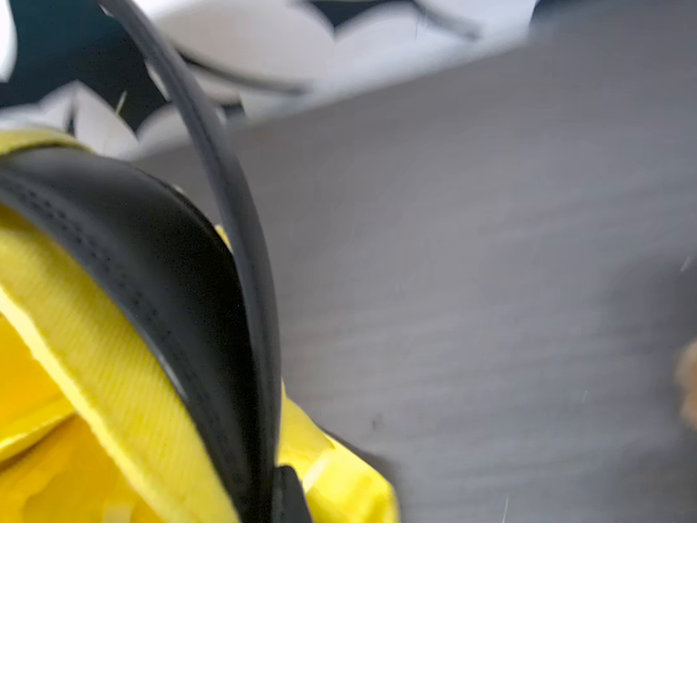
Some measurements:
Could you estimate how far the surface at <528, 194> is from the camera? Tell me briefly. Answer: Roughly 0.351 m.
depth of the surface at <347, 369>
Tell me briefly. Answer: Looks like 0.326 m.
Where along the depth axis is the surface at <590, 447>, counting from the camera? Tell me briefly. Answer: The camera is 0.301 m from the surface at <590, 447>.
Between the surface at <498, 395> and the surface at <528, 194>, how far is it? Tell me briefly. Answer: Roughly 0.137 m.
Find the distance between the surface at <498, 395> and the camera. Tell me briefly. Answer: Around 0.313 m.
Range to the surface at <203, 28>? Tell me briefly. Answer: That's 0.317 m.
